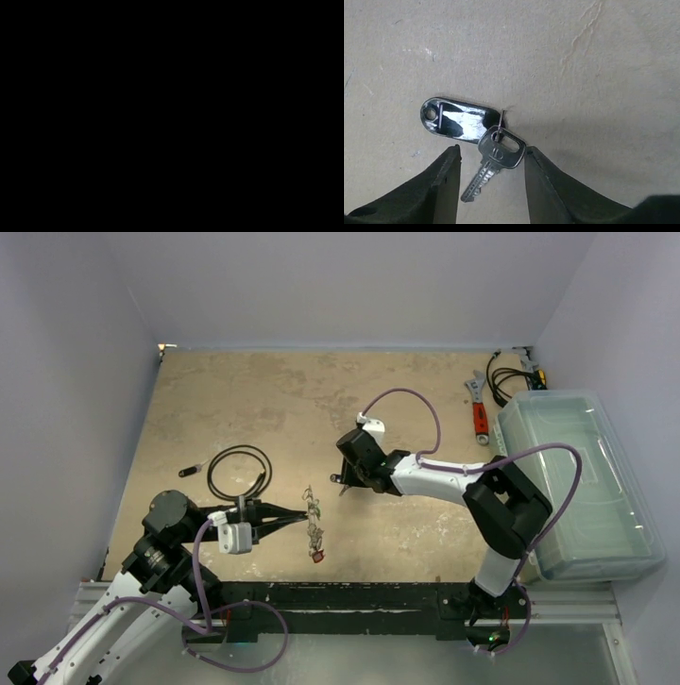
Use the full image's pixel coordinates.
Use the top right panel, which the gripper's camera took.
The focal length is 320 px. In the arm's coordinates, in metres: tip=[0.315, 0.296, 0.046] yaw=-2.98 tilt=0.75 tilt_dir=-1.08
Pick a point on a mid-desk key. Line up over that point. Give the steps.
Mid-desk key: pixel (480, 181)
Spot straight below the gripper: (507, 138)
Gap right in the picture ≈ -0.016 m
Gap up in the picture ≈ -0.027 m
Picture right, in the arm's axes = (cos(yaw), sin(yaw)) = (cos(-2.98), sin(-2.98)) = (-0.987, -0.161)
Picture up, in the arm's axes = (-sin(yaw), cos(yaw)) = (0.161, -0.987)
Move = gap right × picture right + gap up × picture up = -0.016 × (-0.987, -0.161) + (-0.027) × (0.161, -0.987) = (0.011, 0.029) m
Goal = tip + move = (0.315, 0.296) + (0.011, 0.029) = (0.326, 0.325) m
Length of the move = √(0.011² + 0.029²) = 0.031 m
Lined up to begin with (within 0.02 m)? 0.031 ≥ 0.02, so no
